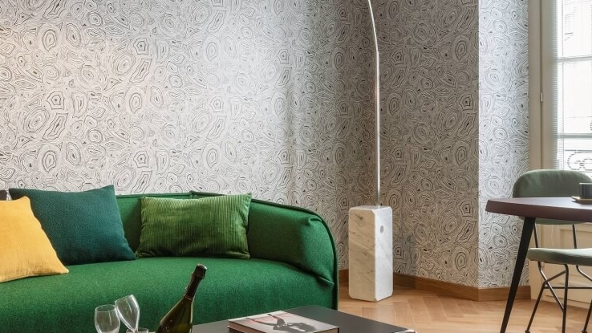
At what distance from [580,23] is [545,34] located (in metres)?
0.24

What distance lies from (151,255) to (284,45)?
1906 mm

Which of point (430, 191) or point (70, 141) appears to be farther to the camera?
point (430, 191)

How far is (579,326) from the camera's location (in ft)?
14.2

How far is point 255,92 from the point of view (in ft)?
16.2

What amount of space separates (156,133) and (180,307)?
2.43m

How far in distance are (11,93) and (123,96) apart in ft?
2.23

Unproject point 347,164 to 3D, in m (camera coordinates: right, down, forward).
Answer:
(0.37, -0.02, 5.46)

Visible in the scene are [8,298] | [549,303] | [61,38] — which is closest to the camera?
[8,298]

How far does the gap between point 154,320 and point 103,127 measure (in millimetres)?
1461

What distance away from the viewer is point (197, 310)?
130 inches

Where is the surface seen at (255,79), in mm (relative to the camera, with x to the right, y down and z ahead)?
(-276, -591, 4938)

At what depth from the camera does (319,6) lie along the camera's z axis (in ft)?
17.3

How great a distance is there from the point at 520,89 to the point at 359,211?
4.48 feet

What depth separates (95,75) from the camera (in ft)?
13.8

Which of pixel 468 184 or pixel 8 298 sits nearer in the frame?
pixel 8 298

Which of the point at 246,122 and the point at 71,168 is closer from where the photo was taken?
the point at 71,168

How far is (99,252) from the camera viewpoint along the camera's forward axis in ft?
11.9

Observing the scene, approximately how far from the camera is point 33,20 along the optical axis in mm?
3946

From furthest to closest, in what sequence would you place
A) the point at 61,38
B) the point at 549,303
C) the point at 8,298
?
the point at 549,303
the point at 61,38
the point at 8,298

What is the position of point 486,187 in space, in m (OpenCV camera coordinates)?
(1.24, 0.13, 4.97)

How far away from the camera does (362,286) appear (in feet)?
16.1

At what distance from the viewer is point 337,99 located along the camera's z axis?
5.37 m
